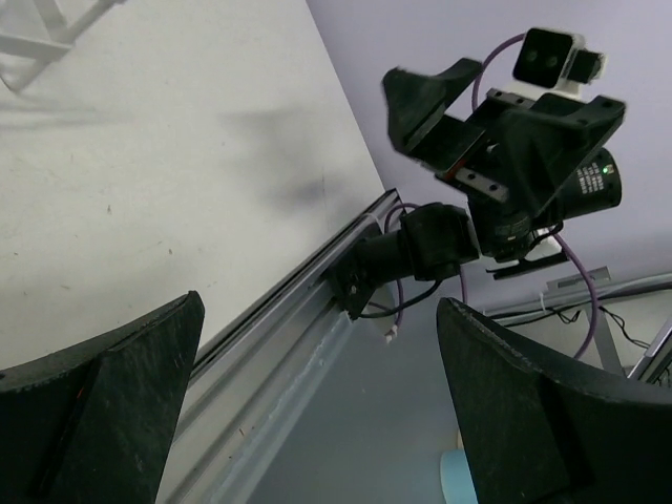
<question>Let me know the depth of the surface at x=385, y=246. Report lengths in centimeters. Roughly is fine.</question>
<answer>51 cm</answer>
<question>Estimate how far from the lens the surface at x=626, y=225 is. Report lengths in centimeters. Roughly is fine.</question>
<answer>70 cm</answer>
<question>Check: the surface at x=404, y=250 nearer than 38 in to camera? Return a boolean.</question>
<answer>true</answer>
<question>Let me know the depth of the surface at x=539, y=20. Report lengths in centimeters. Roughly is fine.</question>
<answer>63 cm</answer>
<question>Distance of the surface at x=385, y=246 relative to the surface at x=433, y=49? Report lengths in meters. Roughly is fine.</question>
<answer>0.40 m</answer>
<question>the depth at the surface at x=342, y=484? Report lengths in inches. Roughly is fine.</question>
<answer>15 in</answer>
